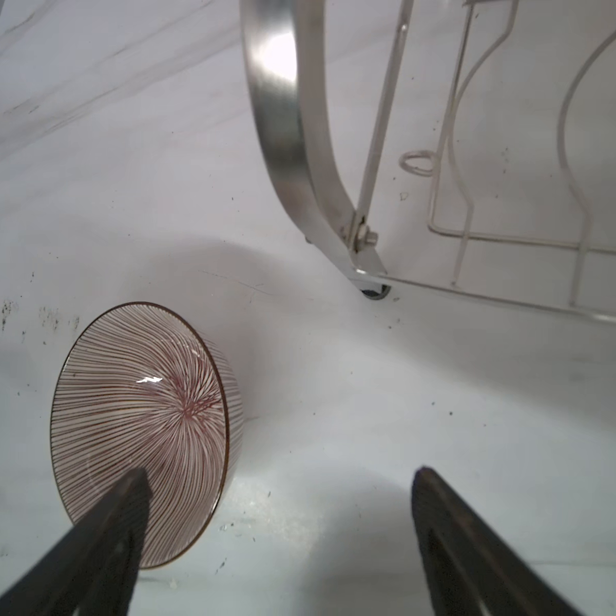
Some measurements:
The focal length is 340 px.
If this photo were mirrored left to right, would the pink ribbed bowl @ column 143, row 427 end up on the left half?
no
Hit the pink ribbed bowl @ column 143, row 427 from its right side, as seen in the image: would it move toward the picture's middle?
no
